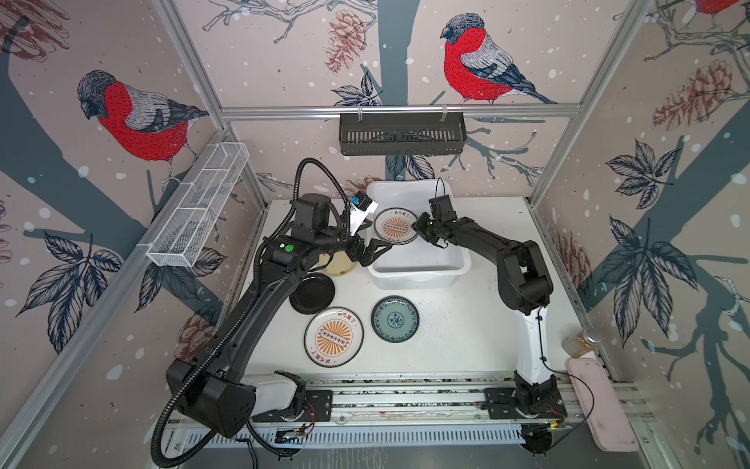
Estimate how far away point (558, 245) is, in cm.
110.9
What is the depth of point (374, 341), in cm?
85.5
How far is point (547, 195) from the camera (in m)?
1.183
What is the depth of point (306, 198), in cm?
55.3
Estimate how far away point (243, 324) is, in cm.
42.9
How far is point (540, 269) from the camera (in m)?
0.595
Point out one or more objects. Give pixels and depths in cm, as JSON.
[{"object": "black round plate", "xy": [315, 294], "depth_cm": 93.7}, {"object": "teal floral plate", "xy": [395, 319], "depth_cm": 90.0}, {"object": "black hanging wire basket", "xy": [360, 134], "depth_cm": 95.5}]
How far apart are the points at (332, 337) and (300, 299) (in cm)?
17.1
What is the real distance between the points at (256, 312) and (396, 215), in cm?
77.9
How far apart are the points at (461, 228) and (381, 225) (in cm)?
42.4
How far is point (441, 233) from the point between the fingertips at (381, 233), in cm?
20.0
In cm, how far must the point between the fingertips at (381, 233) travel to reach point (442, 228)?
20.0
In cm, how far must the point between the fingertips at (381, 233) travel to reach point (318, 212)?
20.1
